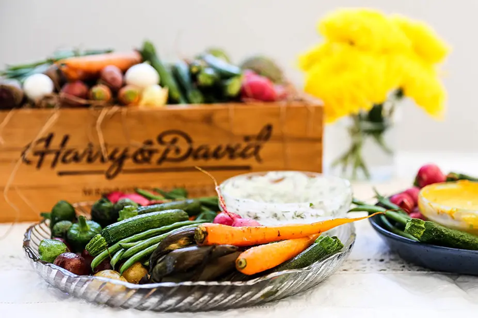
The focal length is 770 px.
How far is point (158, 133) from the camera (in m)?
1.048
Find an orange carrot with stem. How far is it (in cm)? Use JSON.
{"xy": [264, 232], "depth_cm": 74.0}
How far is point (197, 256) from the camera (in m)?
0.692
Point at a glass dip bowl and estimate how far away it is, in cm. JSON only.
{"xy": [287, 196], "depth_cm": 88.7}
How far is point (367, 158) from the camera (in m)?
1.223
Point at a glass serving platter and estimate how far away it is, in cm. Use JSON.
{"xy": [185, 289], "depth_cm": 68.3}
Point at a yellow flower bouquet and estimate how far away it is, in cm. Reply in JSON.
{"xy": [373, 73], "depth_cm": 111.2}
